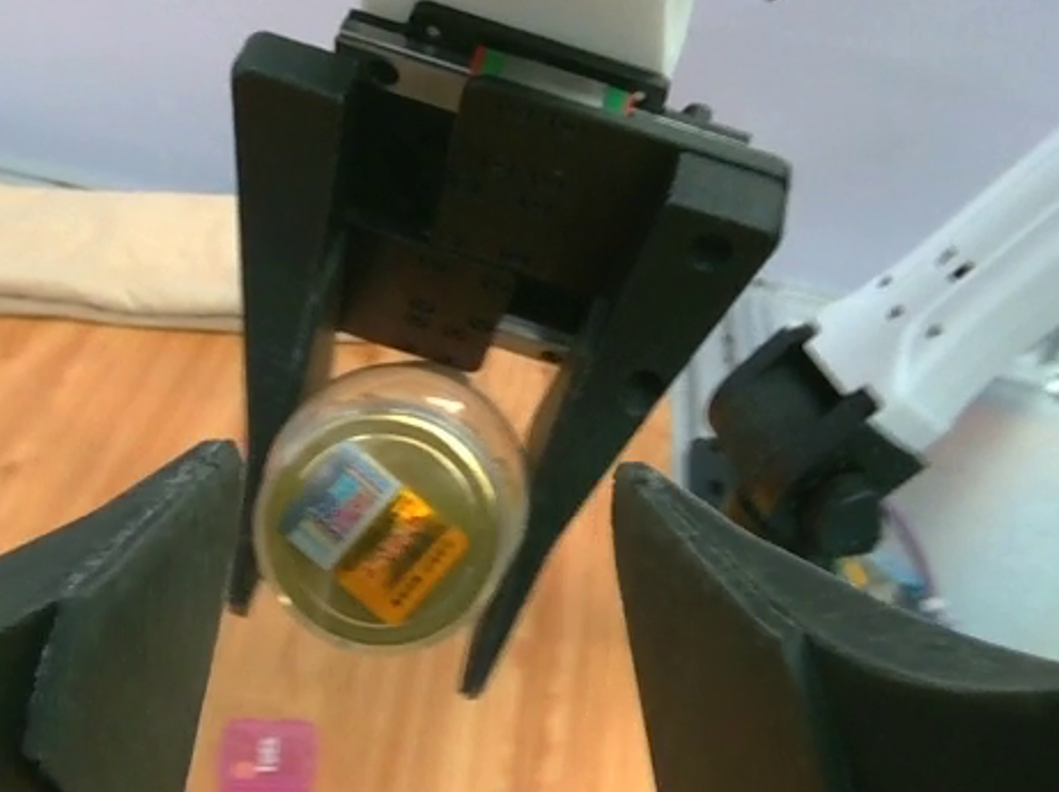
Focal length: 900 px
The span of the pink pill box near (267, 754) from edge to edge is 1.0 inches.
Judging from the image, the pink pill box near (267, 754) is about 1.5 inches long.
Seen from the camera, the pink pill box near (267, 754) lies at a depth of 14.6 inches.
